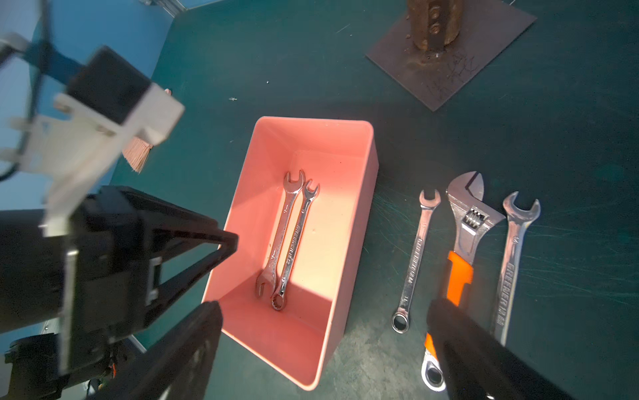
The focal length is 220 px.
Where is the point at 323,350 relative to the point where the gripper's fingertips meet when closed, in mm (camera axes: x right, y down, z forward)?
(4, 75, 97)

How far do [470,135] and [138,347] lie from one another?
2.013ft

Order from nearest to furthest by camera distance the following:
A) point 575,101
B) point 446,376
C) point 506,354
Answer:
point 506,354 → point 446,376 → point 575,101

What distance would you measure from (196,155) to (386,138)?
380mm

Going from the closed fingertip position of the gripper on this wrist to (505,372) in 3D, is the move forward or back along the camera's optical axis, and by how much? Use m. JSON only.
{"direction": "back", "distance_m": 0.035}

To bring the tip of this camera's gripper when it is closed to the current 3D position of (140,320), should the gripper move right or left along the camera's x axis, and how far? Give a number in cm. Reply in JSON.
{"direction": "left", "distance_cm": 10.1}

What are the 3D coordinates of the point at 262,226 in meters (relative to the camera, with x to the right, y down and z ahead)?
(-0.081, 0.045, 0.326)

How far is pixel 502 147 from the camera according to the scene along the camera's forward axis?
24.6 centimetres

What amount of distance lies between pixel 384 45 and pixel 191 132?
415 mm

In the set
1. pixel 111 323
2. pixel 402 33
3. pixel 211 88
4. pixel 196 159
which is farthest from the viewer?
pixel 211 88

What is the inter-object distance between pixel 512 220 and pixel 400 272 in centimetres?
12.2

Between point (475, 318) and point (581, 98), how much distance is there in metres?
0.235

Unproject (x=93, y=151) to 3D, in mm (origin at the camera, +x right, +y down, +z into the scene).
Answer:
(-121, -21, 120)

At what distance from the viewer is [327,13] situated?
0.406 m

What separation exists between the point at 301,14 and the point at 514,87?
0.378 metres

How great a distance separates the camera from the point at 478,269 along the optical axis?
23.0 centimetres

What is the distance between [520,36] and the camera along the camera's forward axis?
265 millimetres

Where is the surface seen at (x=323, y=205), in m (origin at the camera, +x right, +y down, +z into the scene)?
(0.008, 0.016, 0.317)

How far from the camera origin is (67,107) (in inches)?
4.28

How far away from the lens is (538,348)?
199mm

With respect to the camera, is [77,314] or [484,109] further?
[484,109]

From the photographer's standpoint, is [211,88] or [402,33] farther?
[211,88]

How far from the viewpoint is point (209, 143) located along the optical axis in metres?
0.457

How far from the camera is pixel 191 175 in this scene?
456mm

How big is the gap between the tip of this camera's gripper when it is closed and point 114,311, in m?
0.106

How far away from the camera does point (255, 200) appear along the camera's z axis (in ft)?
1.007

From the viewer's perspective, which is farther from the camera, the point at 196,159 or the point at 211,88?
the point at 211,88
